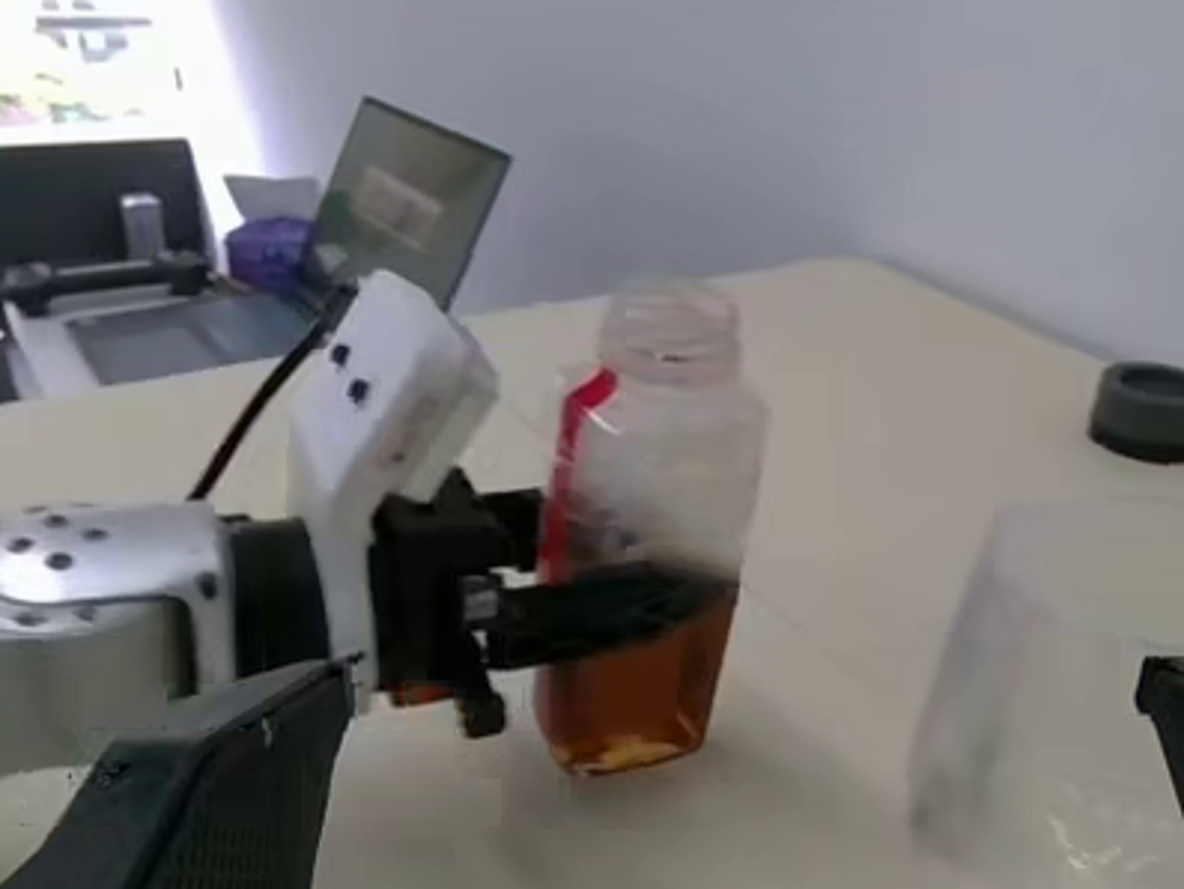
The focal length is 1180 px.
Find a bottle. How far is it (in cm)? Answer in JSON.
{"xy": [660, 431], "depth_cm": 31.1}
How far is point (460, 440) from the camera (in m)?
0.279
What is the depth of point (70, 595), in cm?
26.9
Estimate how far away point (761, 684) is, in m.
0.425
